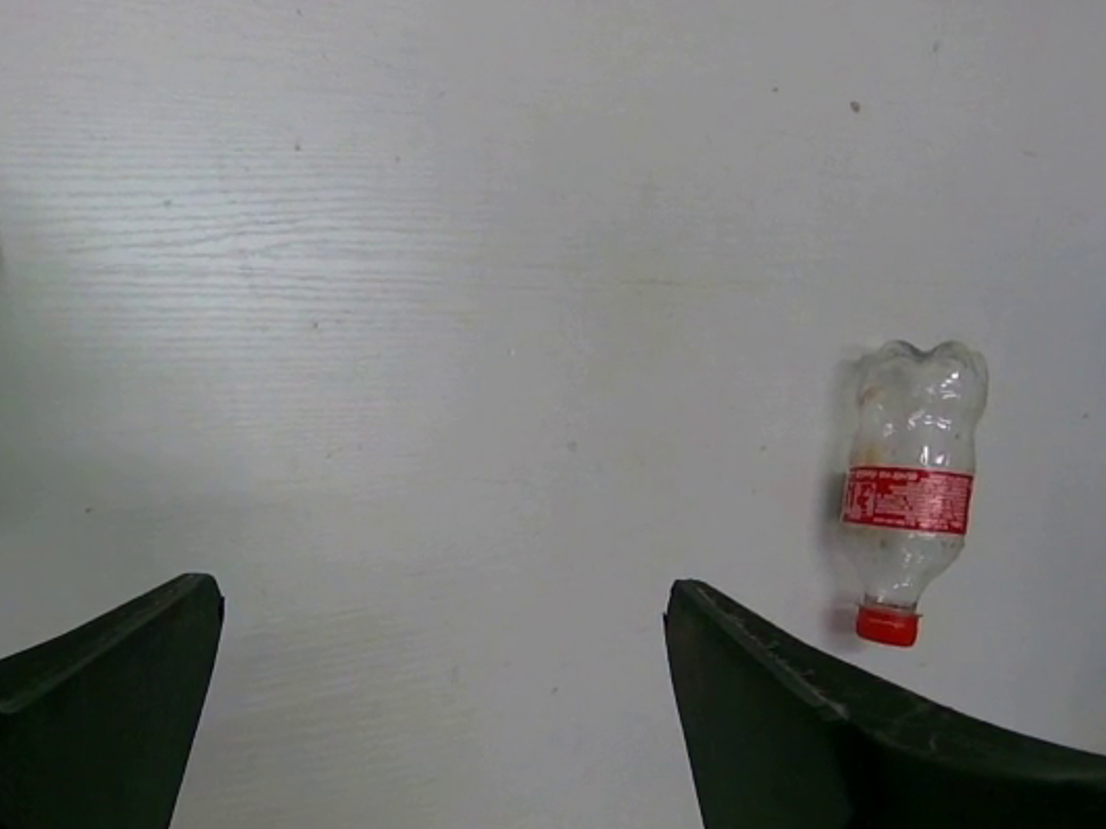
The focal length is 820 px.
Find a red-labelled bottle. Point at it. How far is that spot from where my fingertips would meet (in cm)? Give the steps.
Where the fingertips would meet: at (439, 596), depth ~ 14.9 cm
Red-labelled bottle: at (922, 397), depth ~ 41.5 cm
Ahead = object depth - fingertip depth = 41.5 - 14.9 = 26.6 cm
Right of the fingertips ~ 23.8 cm
Down from the fingertips ~ -7.1 cm
Total distance = sqrt(ahead**2 + right**2 + down**2) = sqrt(26.6**2 + 23.8**2 + (-7.1)**2) = 36.4 cm
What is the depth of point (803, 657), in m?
0.10
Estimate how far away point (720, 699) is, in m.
0.12
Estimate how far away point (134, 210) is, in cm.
31.2
